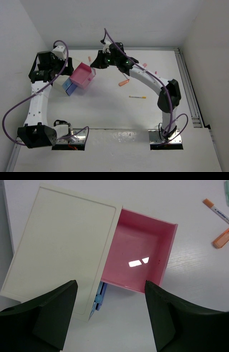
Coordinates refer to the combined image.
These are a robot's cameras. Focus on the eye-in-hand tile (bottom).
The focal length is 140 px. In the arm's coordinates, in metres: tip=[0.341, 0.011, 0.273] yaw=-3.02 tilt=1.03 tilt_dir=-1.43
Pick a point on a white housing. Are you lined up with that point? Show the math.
White housing: pixel (60, 240)
Going straight down, the gripper lands at: (114, 286)
Offset right in the picture ~ -0.100 m
Offset up in the picture ~ 0.084 m
Picture right, in the arm's axes = (cos(yaw), sin(yaw)) = (cos(-3.02), sin(-3.02)) = (-0.993, -0.121)
Picture up, in the arm's axes = (-sin(yaw), cos(yaw)) = (0.121, -0.993)
Move = offset right * picture right + offset up * picture up = -0.100 * (-0.993, -0.121) + 0.084 * (0.121, -0.993) = (0.109, -0.071) m
Target = tip + move = (0.341, 0.011) + (0.109, -0.071) = (0.450, -0.060) m
Length of the move = sqrt(0.109**2 + (-0.071)**2) = 0.130 m
Lined up (within 0.02 m)? 0.130 >= 0.02, so no
